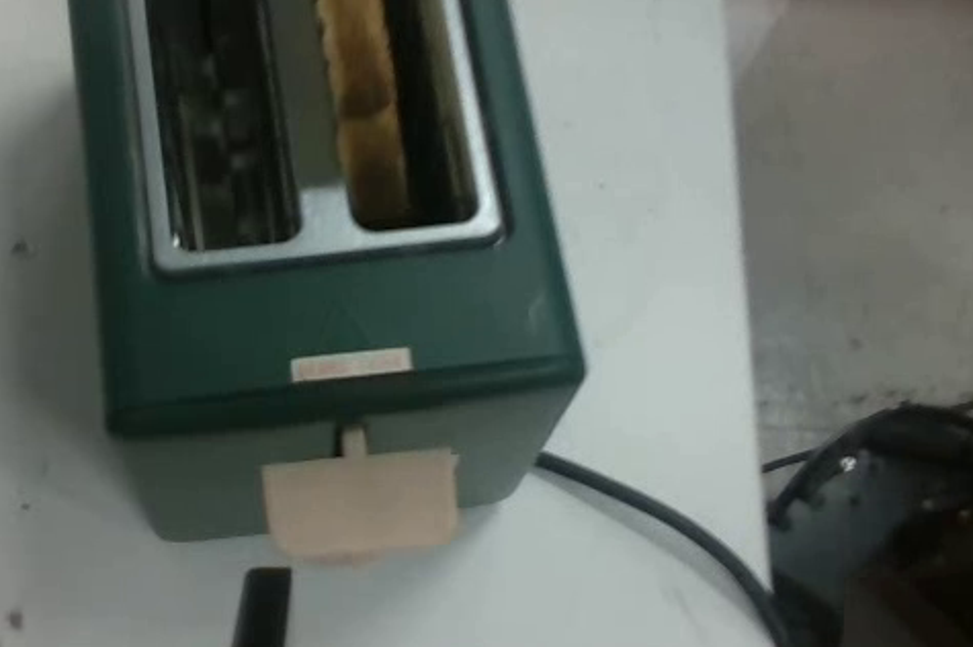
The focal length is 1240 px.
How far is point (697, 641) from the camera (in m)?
0.458
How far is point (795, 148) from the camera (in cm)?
121.8
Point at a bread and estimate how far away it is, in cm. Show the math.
Pixel: (359, 56)
Edges: (327, 61), (390, 51)
Size in pixels = sqrt((390 - 327)^2 + (61 - 51)^2) = 64 px
Physical size ≈ 1.6 cm
Depth = focal length * physical size / size in pixels = 1240 * 1.6 / 64 = 31.0 cm
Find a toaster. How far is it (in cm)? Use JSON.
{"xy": [332, 353], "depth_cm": 31.8}
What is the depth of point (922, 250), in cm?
118.7
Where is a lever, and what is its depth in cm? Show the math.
Pixel: (359, 508)
Edges: (263, 496), (457, 489)
Size in pixels = sqrt((457 - 263)^2 + (496 - 489)^2) = 194 px
Physical size ≈ 5.1 cm
Depth = focal length * physical size / size in pixels = 1240 * 5.1 / 194 = 32.6 cm
